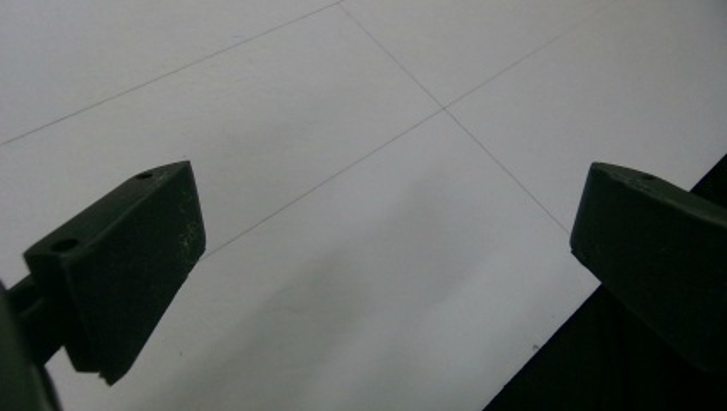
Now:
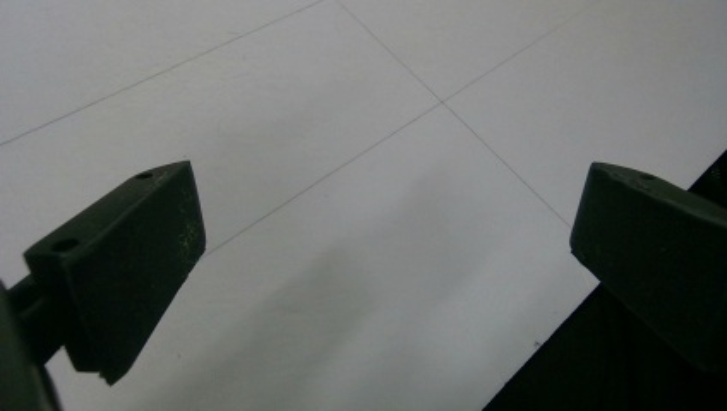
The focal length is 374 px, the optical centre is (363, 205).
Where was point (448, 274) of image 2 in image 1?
[448, 277]
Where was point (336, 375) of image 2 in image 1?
[337, 375]
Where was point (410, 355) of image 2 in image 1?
[410, 356]
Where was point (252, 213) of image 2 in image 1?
[255, 213]
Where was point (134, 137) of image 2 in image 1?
[139, 138]
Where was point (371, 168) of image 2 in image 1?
[372, 171]
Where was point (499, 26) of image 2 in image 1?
[500, 34]
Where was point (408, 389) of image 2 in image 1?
[408, 390]
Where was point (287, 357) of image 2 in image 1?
[288, 356]
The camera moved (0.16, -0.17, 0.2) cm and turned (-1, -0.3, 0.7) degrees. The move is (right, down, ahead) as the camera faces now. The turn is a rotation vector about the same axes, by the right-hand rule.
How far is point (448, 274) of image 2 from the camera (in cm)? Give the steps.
Match in image 1: (448, 277)
Lens distortion: small
With the camera's turn undone = (448, 277) rotated by (1, 0.3, -0.7) degrees = (451, 269)
Parallax in y = 269 − 274 = -5 px, too small to triangulate
Depth ≈ 15.2 cm
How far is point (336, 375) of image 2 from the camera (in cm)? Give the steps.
Match in image 1: (337, 375)
Lens distortion: small
With the camera's turn undone = (337, 375) rotated by (1, 0.3, -0.7) degrees = (341, 367)
Parallax in y = 367 − 375 = -8 px, too small to triangulate
Depth ≈ 13.3 cm
